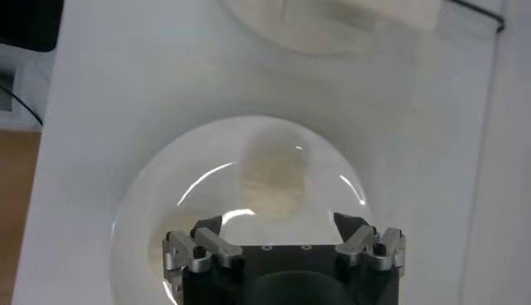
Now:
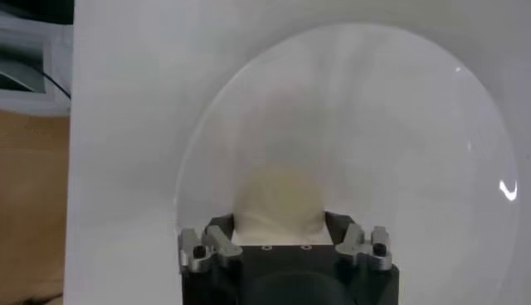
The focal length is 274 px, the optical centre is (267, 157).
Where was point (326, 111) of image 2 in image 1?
[233, 174]
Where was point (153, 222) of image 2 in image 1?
[94, 249]
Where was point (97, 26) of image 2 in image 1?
[66, 102]
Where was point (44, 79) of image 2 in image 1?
[12, 99]
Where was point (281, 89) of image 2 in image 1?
[199, 158]
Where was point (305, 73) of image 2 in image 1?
[217, 148]
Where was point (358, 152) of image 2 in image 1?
[256, 204]
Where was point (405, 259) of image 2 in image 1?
hidden
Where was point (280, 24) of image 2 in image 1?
[205, 109]
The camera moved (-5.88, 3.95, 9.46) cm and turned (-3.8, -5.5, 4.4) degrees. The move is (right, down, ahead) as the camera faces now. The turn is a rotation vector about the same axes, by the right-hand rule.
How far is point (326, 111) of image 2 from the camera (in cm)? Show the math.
Match in image 1: (233, 174)
Lens distortion: small
With the camera's turn undone = (233, 174) rotated by (3.8, 5.5, -4.4) degrees = (260, 157)
Parallax in x = 260 - 326 = -66 px
Pixels from centre = 260 - 267 = -7 px
Depth = (focal length × move right - pixels from centre × move ahead) / parallax = (274 × (-5.88) - (-7) × 9.46) / (-66) = (-1611.12 - (-66.22)) / (-66) = -1544.9 / (-66) = 23.4 cm
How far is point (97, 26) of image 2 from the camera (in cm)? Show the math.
Match in image 1: (66, 102)
Lens distortion: small
With the camera's turn undone = (66, 102) rotated by (3.8, 5.5, -4.4) degrees = (98, 101)
Parallax in y = 101 - 26 = 75 px
Pixels from centre = 101 - 157 = -56 px
Depth = (focal length × move down - pixels from centre × move ahead) / parallax = (274 × 3.95 - (-56) × 9.46) / 75 = (1082.3 - (-529.76)) / 75 = 1612.06 / 75 = 21.5 cm
